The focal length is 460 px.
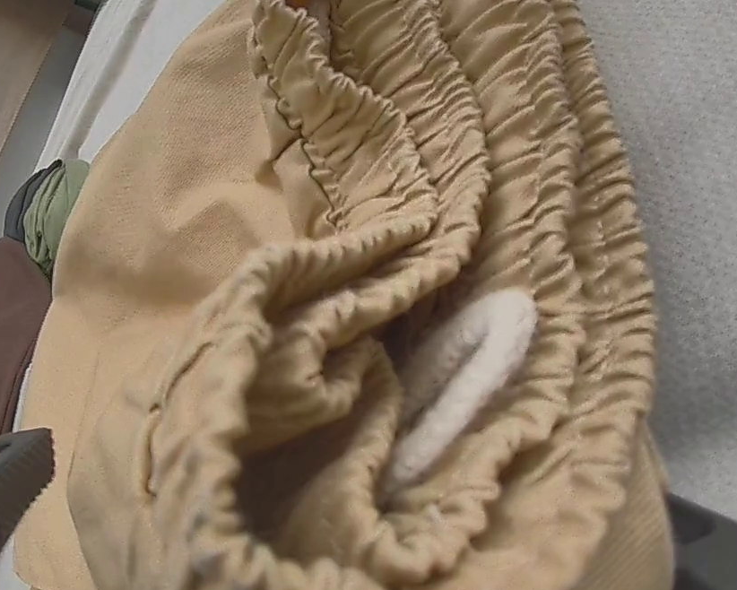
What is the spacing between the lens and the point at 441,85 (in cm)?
8.1

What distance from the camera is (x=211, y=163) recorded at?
0.134 metres

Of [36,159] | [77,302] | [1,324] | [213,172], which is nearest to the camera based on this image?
[213,172]

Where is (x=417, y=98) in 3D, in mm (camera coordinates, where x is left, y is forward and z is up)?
(-10, 84, 37)

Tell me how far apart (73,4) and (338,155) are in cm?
140.0

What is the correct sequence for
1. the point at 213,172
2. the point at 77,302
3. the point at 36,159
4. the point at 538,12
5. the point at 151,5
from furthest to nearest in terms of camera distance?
1. the point at 36,159
2. the point at 151,5
3. the point at 77,302
4. the point at 213,172
5. the point at 538,12

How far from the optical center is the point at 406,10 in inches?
3.33

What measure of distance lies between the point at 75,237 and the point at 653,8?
208 mm

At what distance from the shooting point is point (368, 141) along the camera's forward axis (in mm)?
87

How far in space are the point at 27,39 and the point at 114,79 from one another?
2.603ft

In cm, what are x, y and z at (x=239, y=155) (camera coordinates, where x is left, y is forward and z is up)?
(3.8, 13.3, 4.2)

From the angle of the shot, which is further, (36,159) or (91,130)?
(36,159)

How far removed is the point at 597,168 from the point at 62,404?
7.86 inches

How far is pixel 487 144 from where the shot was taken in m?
0.081

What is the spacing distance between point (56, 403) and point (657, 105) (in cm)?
22.0

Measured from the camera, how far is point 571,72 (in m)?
0.078

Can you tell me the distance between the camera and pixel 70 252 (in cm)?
18.1

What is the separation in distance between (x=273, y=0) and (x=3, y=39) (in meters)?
1.257

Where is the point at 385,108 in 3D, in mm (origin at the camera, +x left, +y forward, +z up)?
(-4, 84, 35)

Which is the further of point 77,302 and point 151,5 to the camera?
point 151,5

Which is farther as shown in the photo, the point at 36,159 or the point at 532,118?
the point at 36,159

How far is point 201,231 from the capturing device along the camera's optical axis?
13.0 cm

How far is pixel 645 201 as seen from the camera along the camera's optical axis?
7.6cm
